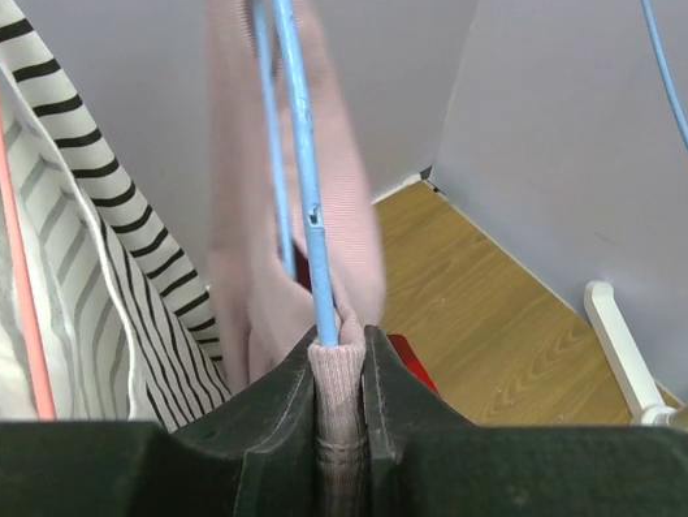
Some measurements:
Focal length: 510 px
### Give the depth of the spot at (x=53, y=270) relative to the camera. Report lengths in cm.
22.2 cm.

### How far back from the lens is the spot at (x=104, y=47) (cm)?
35.6 cm.

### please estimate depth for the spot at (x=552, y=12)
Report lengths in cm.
49.9 cm.

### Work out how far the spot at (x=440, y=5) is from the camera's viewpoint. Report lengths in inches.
20.9 in.

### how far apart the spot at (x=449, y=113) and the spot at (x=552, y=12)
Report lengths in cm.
19.4 cm.

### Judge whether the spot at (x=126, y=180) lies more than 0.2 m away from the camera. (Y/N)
Y.

